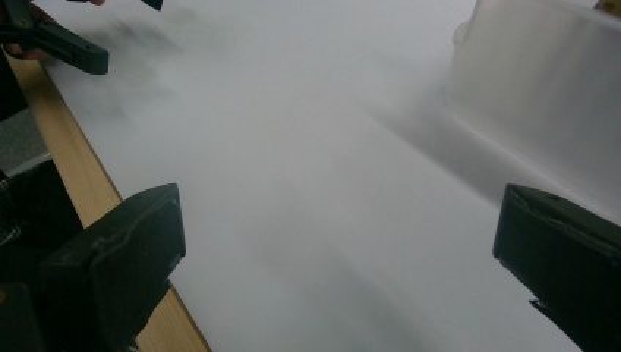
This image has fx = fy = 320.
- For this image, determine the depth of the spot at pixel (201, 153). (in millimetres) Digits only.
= 222
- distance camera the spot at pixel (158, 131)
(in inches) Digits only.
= 9.5
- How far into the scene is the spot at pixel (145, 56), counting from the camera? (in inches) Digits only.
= 11.8
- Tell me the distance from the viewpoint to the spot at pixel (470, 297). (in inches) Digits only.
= 6.1
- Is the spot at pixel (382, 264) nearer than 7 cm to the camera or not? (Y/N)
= N
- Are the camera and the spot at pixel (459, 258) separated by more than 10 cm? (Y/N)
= Y
